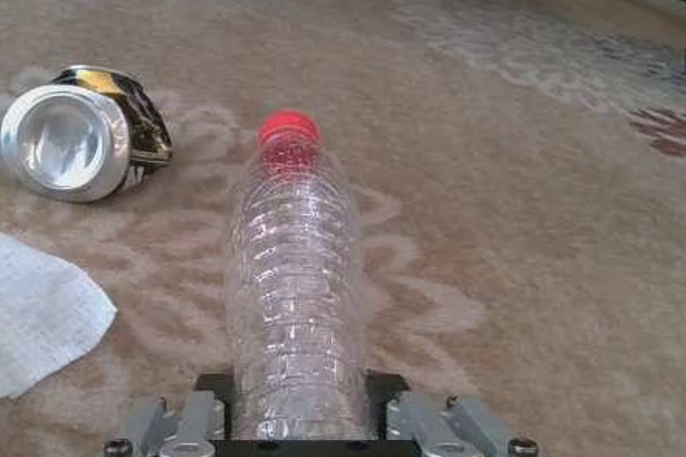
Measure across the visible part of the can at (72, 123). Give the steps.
True span ≈ 6.4 cm
Edge pixels: (49, 84), (112, 192)
Apparent span = √((112 - 49)² + (192 - 84)²) = 125 px
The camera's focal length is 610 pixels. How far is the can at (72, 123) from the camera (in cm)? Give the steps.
Distance = focal length · true span / apparent span = 610 · 6.4 / 125 = 31.2 cm
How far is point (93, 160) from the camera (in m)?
0.311
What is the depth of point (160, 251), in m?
0.305
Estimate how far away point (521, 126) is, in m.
0.553
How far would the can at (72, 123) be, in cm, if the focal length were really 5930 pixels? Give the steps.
Distance = focal length · true span / apparent span = 5930 · 6.4 / 125 = 303.6 cm
